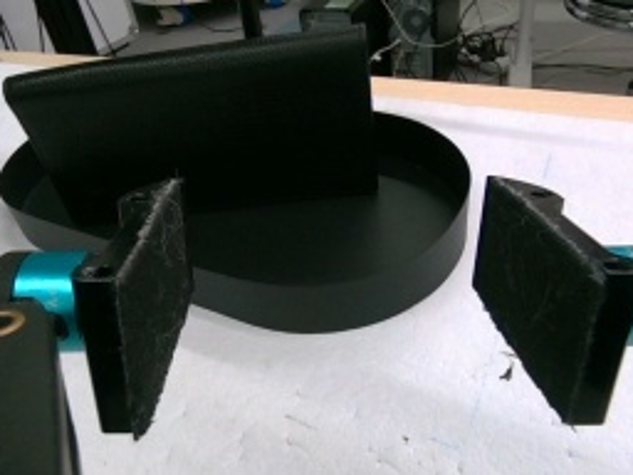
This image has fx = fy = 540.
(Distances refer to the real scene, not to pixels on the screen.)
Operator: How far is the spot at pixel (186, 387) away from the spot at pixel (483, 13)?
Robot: 2311 mm
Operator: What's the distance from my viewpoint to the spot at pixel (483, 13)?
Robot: 2197 mm
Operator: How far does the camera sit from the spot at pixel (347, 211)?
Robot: 302 mm
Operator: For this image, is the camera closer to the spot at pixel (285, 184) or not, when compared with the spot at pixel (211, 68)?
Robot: No
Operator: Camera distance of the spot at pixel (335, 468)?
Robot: 189 mm
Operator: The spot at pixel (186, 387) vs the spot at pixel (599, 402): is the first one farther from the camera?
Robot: Yes
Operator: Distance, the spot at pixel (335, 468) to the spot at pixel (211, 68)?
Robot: 188 mm
